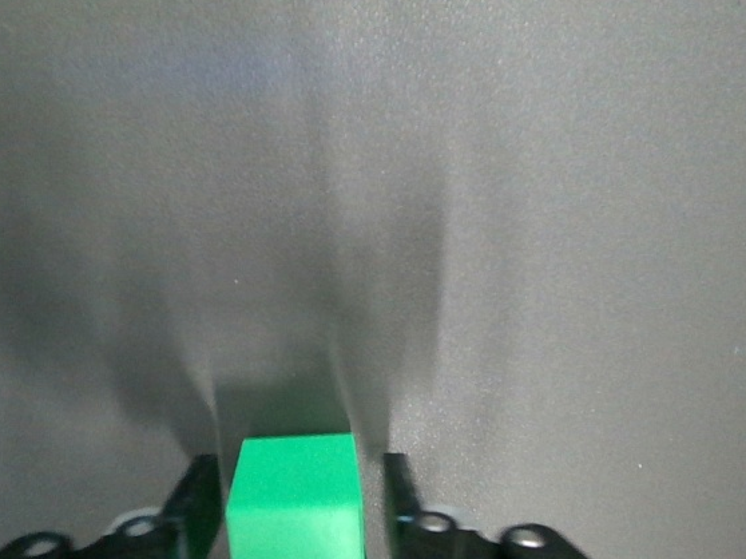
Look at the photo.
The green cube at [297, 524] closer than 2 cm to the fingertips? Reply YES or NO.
NO
